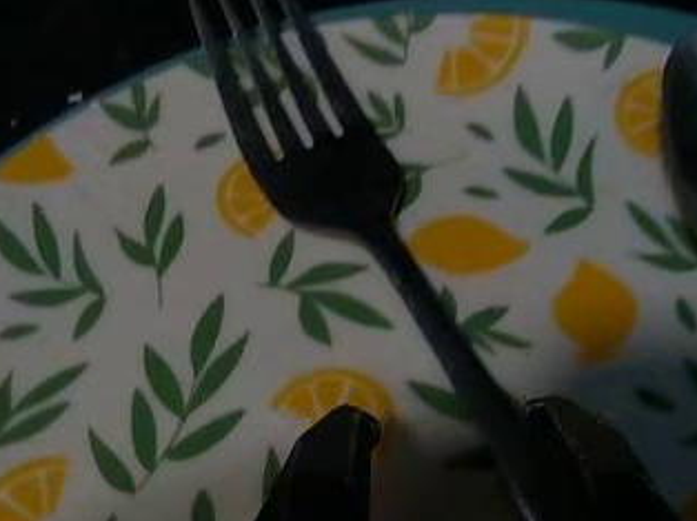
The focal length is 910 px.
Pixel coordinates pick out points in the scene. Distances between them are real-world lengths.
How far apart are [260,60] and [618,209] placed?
80 millimetres

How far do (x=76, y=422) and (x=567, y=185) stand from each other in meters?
0.09

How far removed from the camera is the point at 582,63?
0.16 metres

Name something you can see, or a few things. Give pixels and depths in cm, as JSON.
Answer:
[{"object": "dark fork", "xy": [340, 174], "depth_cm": 14.6}]

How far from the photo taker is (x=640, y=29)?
0.534 feet

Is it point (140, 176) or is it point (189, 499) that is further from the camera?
point (140, 176)

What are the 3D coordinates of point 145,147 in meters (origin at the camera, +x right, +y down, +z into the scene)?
(-0.039, -0.022, 0.173)

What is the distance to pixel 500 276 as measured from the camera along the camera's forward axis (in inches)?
5.40

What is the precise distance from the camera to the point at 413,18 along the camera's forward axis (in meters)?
0.18

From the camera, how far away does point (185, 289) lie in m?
0.14

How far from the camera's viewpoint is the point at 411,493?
115mm

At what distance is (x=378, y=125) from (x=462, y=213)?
0.087 ft

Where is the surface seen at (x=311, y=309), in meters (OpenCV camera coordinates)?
(-0.006, 0.007, 0.136)

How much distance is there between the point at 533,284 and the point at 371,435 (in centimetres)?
4.1

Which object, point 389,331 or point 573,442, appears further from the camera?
point 389,331

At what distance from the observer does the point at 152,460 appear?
4.92 inches

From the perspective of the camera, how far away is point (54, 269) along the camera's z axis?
157 mm

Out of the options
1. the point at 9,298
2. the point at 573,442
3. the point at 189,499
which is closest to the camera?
the point at 573,442
